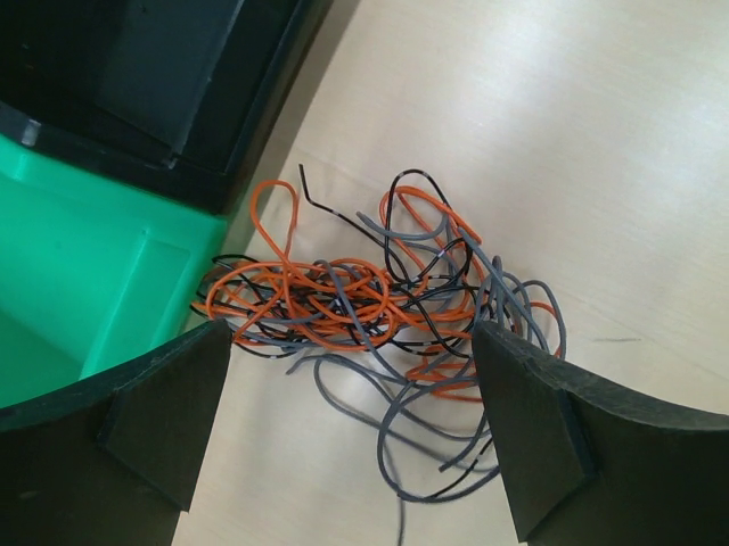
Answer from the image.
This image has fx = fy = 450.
Let me check the distance from the spot at pixel (x=353, y=352) to the spot at pixel (x=132, y=280). Give it in mm. -> Approximately 92 mm.
Compare the depth of the spot at pixel (x=132, y=280) and the spot at pixel (x=107, y=98). Which is farther? -> The spot at pixel (x=107, y=98).
Distance of the spot at pixel (x=433, y=317) from the lens in mm? -> Approximately 184 mm.
In this picture, how far from the camera is the spot at pixel (x=638, y=93) in mm? -> Approximately 163 mm.
